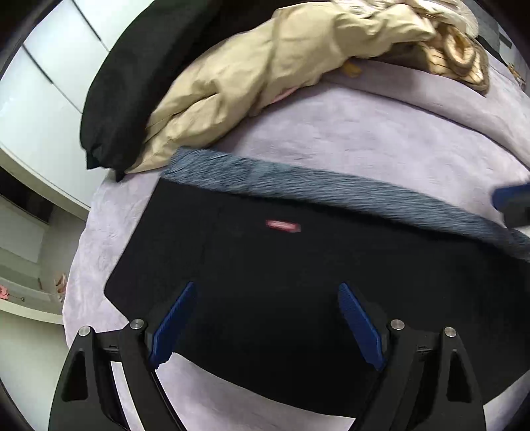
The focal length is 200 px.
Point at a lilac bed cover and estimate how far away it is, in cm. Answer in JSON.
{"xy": [364, 132], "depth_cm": 16.2}
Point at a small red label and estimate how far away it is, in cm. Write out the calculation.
Location: (283, 226)
Edges: (265, 222), (300, 229)
Size in pixels = sqrt((300 - 265)^2 + (229 - 222)^2) = 36 px
Actual size: about 2.6 cm
Depth = focal length * actual size / size in pixels = 200 * 2.6 / 36 = 14.4 cm
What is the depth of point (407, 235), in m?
0.123
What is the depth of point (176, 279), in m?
0.145
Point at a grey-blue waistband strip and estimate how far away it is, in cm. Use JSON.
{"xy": [331, 192], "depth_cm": 14.5}
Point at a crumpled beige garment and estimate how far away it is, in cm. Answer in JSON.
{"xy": [265, 66], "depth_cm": 15.7}
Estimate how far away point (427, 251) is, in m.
0.112
